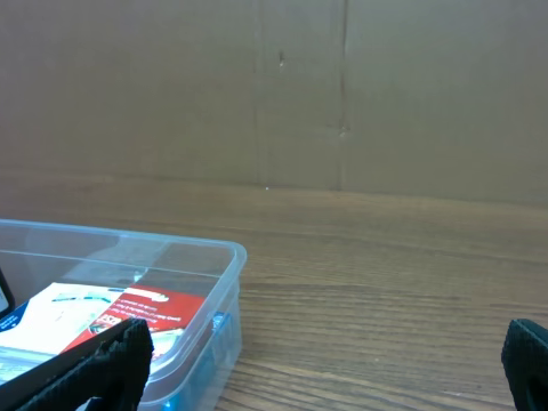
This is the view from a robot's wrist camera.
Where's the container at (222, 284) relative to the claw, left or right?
Left, no doubt.
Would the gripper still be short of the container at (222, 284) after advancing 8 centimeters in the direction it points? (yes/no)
yes
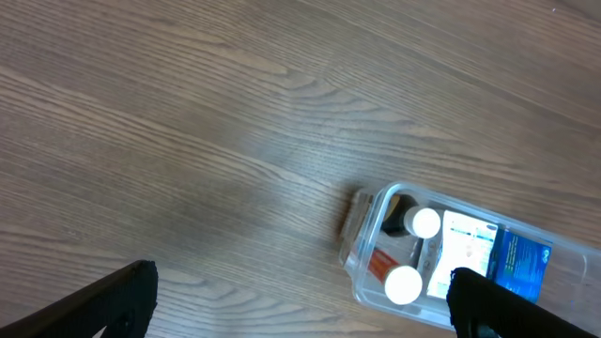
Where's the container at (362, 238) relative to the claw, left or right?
Right, no doubt.
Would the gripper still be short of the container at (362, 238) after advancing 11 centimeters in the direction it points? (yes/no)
yes
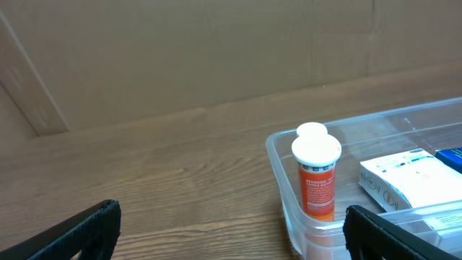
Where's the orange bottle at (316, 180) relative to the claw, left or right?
Right, no doubt.
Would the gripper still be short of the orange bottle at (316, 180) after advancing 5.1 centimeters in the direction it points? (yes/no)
yes
